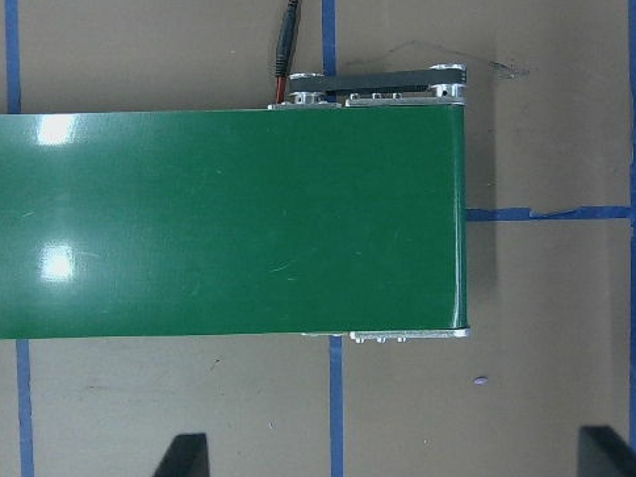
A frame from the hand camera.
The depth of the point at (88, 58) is 470 mm.
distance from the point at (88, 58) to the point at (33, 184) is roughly 119 mm
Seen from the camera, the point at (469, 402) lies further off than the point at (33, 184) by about 70 mm.
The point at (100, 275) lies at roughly 415 mm from the camera.
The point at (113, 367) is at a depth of 490 mm.
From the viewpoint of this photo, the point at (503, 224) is 470 mm away.
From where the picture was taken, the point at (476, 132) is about 465 mm away.
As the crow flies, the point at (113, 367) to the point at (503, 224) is 326 mm.
